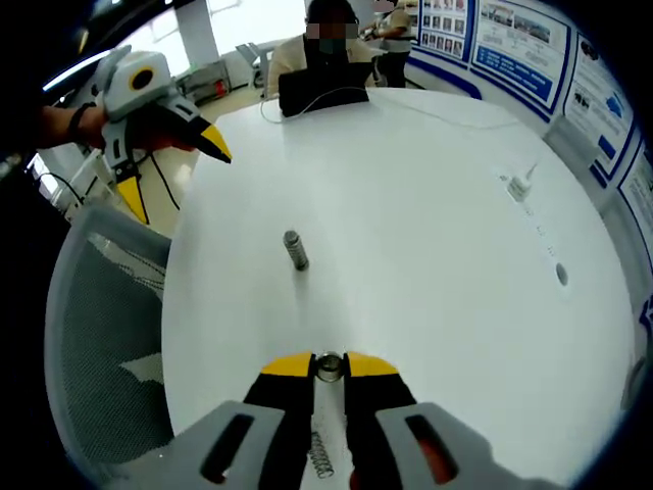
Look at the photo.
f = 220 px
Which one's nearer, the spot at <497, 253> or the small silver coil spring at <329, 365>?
I'd say the small silver coil spring at <329, 365>.

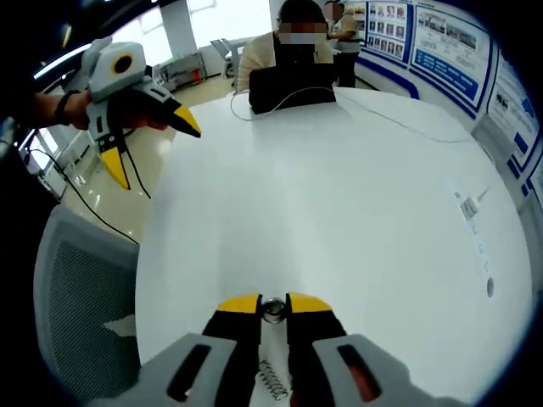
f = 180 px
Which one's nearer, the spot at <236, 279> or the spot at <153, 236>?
I'd say the spot at <236, 279>.

